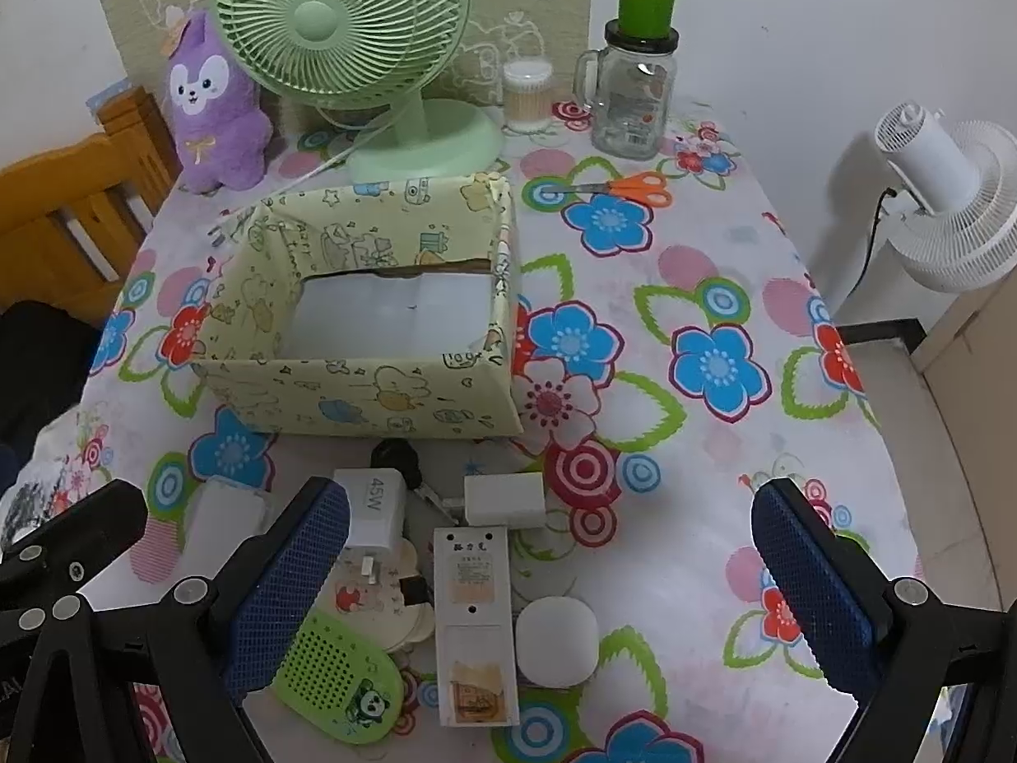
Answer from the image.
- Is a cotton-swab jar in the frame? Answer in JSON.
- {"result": true}
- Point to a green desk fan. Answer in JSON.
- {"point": [344, 17]}
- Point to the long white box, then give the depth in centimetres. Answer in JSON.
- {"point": [475, 626], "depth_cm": 24.8}
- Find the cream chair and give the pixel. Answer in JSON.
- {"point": null}
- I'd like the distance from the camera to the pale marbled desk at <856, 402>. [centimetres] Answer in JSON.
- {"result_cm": null}
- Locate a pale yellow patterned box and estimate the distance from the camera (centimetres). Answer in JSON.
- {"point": [364, 392], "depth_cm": 26.6}
